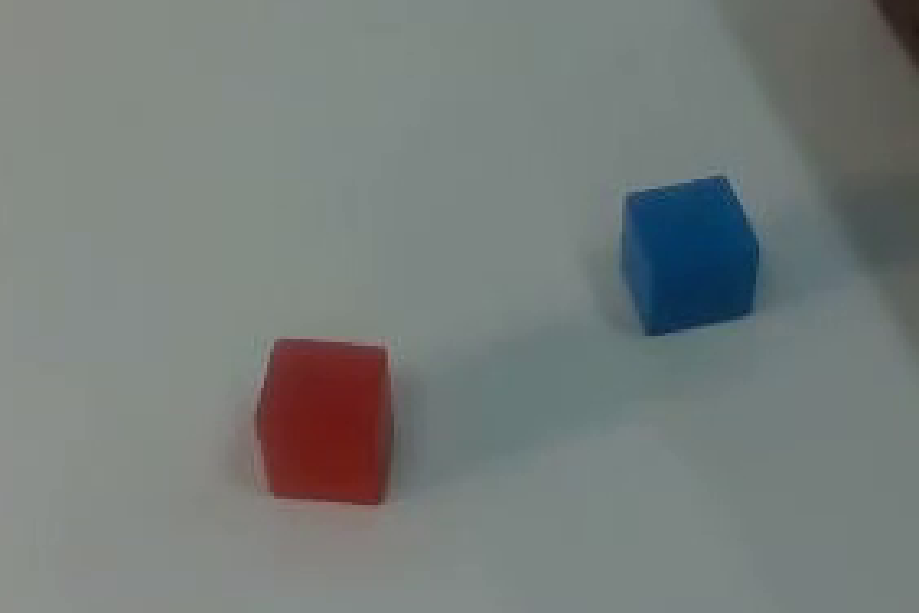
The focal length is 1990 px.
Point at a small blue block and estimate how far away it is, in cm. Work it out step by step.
Position in the image: (689, 249)
Edge pixels: (675, 187), (705, 324)
Size in the image = sqrt((705 - 675)^2 + (324 - 187)^2) = 140 px
True size: about 3.7 cm
Distance from the camera = focal length * true size / size in the image = 1990 * 3.7 / 140 = 52.6 cm
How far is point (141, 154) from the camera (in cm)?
58.2
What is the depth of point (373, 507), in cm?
49.8
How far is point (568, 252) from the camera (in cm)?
55.6
